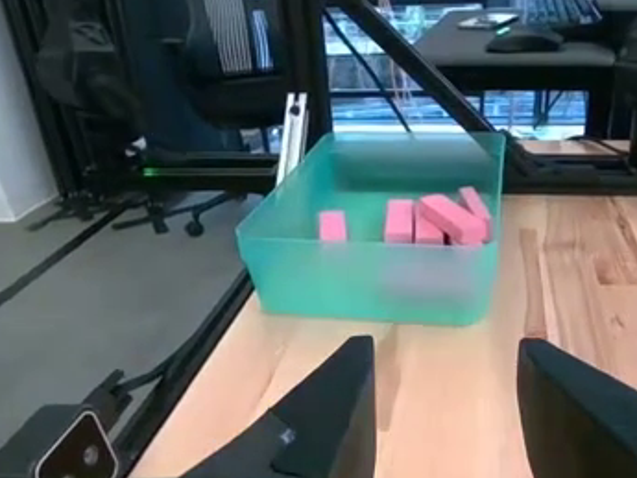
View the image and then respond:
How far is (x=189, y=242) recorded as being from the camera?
2703 mm

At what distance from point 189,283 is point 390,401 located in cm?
207.7

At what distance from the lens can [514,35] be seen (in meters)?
0.980

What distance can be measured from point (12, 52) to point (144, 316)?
171.2cm

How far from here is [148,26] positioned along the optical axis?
2.504 m

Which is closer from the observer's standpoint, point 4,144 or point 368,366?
point 368,366

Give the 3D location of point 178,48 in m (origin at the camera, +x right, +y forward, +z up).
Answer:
(-0.544, 2.507, 0.754)

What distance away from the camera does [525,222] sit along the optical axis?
0.549 meters

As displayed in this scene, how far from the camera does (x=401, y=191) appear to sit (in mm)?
627

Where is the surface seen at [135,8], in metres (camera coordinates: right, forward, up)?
(-0.693, 2.466, 0.892)

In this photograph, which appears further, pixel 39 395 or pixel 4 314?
pixel 4 314

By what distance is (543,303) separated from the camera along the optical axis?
425mm

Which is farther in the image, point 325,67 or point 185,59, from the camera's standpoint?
point 185,59

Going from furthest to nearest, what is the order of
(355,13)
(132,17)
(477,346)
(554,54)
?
(132,17), (554,54), (355,13), (477,346)

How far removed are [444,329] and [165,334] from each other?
175.2 cm

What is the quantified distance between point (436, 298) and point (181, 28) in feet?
8.041

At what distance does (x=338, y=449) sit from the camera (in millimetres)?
65

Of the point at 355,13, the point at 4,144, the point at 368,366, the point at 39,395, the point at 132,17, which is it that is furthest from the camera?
the point at 4,144

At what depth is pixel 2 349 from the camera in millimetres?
2094

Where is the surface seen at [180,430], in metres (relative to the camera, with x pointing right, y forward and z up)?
(-0.078, 0.356, -0.111)

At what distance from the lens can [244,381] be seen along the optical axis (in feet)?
1.280

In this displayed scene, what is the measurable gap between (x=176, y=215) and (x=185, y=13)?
0.918 meters

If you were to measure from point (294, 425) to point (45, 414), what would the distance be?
0.877 feet
